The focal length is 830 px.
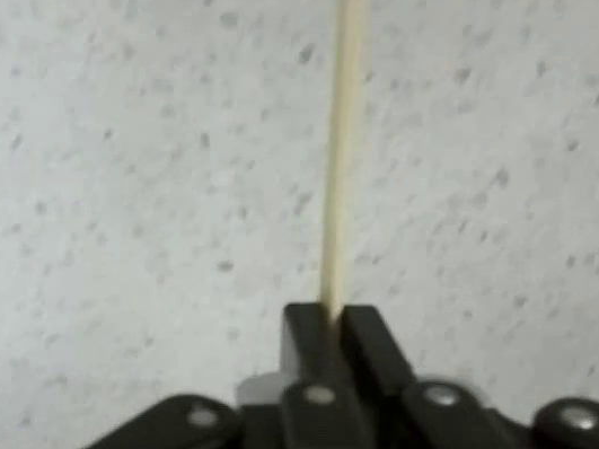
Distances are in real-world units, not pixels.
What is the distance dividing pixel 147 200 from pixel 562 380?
144mm

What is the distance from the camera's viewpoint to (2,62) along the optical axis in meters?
0.202

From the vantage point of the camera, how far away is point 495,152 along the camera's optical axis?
228 millimetres

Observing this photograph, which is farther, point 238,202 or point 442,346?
point 442,346

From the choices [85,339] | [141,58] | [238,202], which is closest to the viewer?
[141,58]

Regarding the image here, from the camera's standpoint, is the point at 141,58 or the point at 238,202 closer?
the point at 141,58

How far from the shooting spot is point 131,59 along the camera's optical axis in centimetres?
20.5

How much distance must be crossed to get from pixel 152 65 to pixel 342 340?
0.090 metres

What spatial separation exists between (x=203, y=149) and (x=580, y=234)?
10.8 cm

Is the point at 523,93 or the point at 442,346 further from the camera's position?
the point at 442,346

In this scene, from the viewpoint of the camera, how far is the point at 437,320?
0.257 meters

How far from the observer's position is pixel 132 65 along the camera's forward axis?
206 mm

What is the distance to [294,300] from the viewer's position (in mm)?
248

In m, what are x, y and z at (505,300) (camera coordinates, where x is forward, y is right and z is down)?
(0.255, 0.060, 0.023)

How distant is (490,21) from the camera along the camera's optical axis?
0.210 m

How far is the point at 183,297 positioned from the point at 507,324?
0.098m

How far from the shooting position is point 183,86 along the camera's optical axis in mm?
211

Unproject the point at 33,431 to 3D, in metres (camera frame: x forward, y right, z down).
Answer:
(0.269, -0.090, 0.070)

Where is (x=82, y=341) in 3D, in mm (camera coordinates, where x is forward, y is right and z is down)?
(250, -68, 36)

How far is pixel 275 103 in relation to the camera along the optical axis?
0.215 m

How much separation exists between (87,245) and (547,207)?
0.128m

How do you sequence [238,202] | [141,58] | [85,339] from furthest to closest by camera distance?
[85,339] > [238,202] > [141,58]

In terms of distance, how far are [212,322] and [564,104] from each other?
0.372ft
